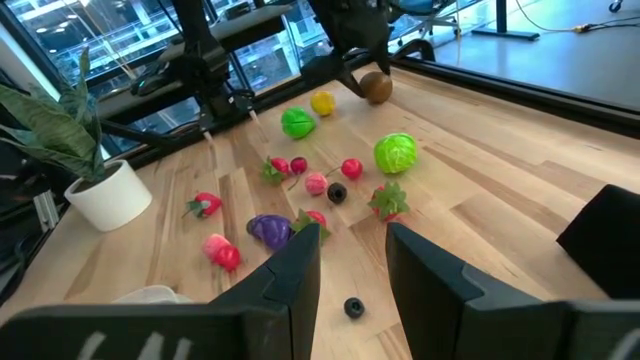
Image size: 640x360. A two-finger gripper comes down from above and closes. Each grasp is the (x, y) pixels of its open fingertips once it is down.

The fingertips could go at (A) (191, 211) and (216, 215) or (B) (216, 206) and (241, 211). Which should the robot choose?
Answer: A

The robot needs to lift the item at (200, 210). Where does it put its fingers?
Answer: [[182, 216], [229, 205]]

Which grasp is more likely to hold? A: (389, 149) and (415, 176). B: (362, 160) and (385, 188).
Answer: A

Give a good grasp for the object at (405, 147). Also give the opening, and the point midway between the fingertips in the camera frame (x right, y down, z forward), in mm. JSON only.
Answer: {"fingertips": [[366, 174], [430, 151]], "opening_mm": 80, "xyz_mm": [83, -22, 381]}

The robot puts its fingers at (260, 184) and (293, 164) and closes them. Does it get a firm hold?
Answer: Yes

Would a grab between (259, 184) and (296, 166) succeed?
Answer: No

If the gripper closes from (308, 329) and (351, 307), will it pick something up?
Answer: No

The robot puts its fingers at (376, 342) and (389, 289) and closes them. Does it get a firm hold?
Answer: No

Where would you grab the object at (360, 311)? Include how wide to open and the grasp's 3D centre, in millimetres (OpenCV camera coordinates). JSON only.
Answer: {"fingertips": [[333, 321], [376, 299]], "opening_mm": 37, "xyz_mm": [22, 100, 254]}

